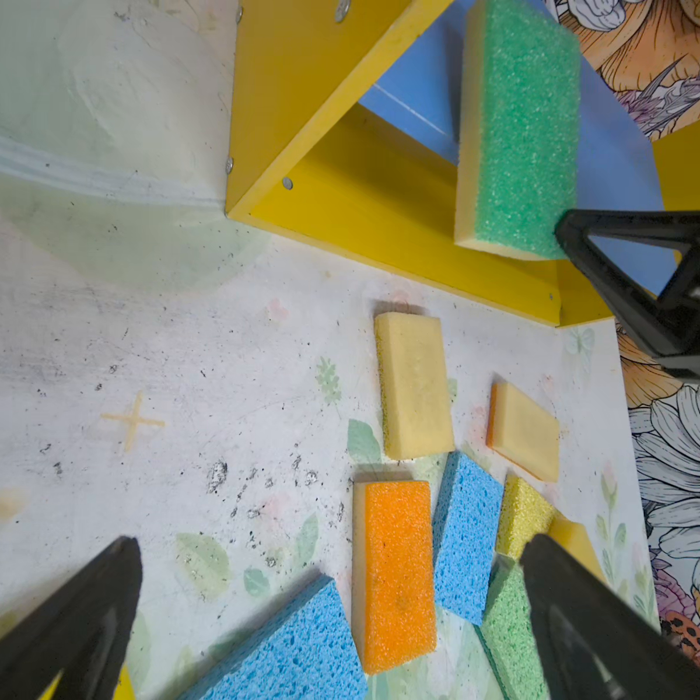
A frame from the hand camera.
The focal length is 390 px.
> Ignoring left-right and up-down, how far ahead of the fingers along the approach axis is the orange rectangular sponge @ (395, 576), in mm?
124 millimetres forward.
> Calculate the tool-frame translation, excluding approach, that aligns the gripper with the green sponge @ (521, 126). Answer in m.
The gripper should go 0.097 metres right and 0.087 metres up.
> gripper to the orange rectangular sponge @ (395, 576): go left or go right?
Hmm, right.
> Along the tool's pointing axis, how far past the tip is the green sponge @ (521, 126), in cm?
Something like 15.9 centimetres.
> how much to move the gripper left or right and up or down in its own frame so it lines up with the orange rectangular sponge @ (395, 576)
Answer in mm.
Shift 47 millimetres right and 191 millimetres down.
